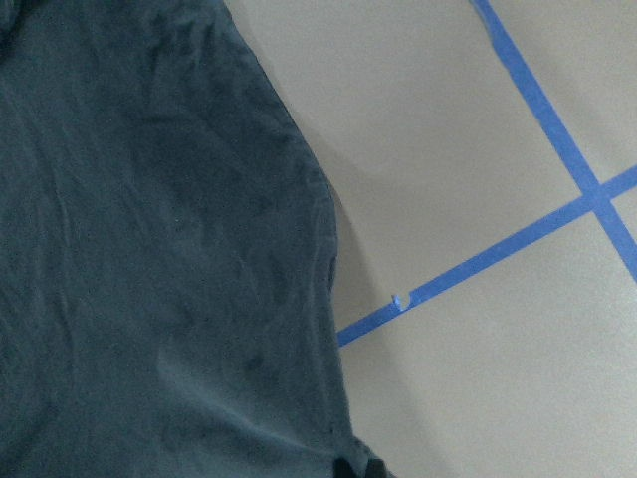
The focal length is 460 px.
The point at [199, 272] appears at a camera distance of 30.1 centimeters.
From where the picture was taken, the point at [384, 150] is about 27.9 centimeters away.
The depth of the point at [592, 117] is 25.0 centimeters.
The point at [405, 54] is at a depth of 26.5 centimeters.
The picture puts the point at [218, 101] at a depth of 29.4 centimeters.
